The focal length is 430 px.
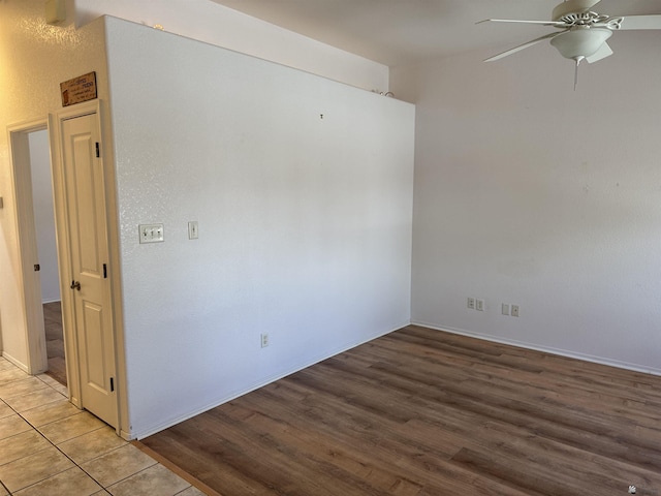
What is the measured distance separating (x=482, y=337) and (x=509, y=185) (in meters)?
1.64

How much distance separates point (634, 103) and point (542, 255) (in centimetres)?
151

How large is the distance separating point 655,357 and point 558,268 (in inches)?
41.7

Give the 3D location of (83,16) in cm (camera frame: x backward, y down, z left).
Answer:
(-265, -142, 151)

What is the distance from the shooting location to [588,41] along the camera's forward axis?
2.30 metres

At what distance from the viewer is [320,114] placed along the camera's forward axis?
12.5 ft

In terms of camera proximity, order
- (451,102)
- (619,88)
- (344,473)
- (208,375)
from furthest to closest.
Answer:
(451,102) > (619,88) > (208,375) > (344,473)

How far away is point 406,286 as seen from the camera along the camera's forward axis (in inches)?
203

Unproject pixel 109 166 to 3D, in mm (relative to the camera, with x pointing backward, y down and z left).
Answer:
(-2539, -474, 1290)

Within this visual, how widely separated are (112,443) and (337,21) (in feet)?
11.7

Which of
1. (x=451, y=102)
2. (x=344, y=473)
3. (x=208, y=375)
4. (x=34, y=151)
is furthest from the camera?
(x=34, y=151)

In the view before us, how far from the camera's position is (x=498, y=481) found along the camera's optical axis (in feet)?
7.73

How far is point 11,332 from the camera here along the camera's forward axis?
3.88 metres

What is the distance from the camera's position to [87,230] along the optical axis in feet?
9.11

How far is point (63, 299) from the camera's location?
3.10m

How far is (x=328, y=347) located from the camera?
4.17 meters

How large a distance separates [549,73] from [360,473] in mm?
3820

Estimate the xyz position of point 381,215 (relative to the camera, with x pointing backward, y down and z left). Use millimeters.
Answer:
(-4668, -350, -550)

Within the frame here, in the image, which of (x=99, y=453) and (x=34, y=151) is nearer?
(x=99, y=453)

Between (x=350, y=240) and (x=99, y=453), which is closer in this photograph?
(x=99, y=453)

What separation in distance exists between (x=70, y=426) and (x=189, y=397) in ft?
2.52

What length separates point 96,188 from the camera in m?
2.65
